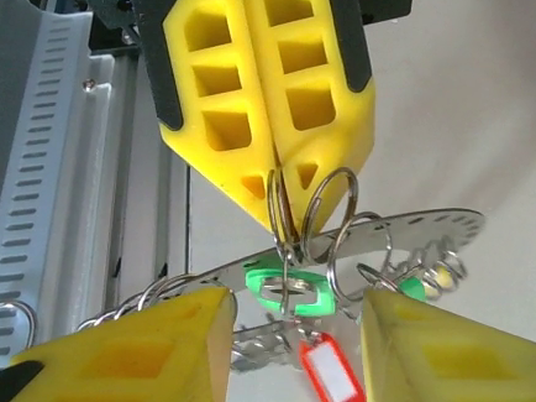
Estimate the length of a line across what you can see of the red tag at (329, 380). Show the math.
Actual size ≈ 2.2 cm
Edges: (315, 388), (351, 370)
Apparent size = √((351 − 315)² + (388 − 370)²) = 40 px
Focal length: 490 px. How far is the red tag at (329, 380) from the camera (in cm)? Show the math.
Distance from the camera = focal length × actual size ÷ apparent size = 490 × 2.2 ÷ 40 = 26.9 cm
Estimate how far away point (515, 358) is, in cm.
6.5
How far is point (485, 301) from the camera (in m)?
0.28
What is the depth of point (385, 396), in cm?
7.2
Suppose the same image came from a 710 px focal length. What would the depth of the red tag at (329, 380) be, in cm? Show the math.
Distance from the camera = focal length × actual size ÷ apparent size = 710 × 2.2 ÷ 40 = 39.1 cm
